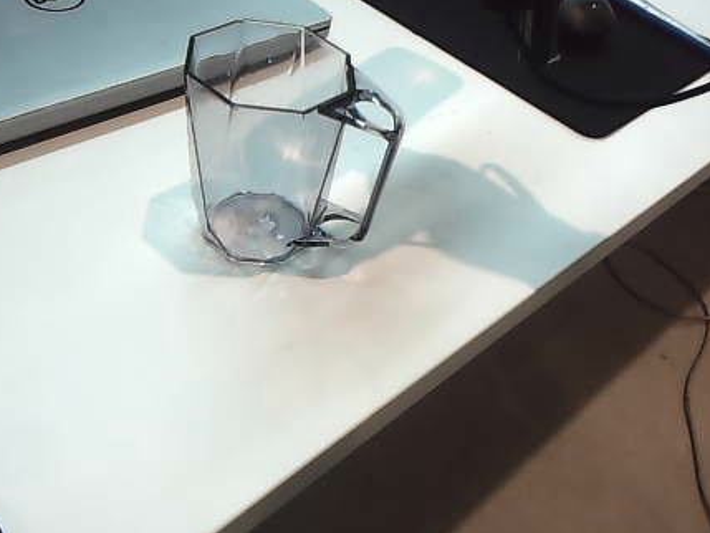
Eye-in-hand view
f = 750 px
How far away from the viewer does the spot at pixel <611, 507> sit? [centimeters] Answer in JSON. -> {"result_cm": 120.5}
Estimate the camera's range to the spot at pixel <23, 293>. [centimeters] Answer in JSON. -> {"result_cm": 36.4}
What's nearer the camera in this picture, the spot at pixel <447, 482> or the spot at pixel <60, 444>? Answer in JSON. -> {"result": "spot at pixel <60, 444>"}
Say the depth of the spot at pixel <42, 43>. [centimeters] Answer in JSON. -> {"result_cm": 48.2}
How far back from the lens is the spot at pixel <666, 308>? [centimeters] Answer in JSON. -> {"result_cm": 155.5}
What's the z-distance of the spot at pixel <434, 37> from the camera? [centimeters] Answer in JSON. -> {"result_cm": 61.1}
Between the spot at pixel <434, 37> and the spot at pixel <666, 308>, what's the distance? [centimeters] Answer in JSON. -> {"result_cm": 113.6}
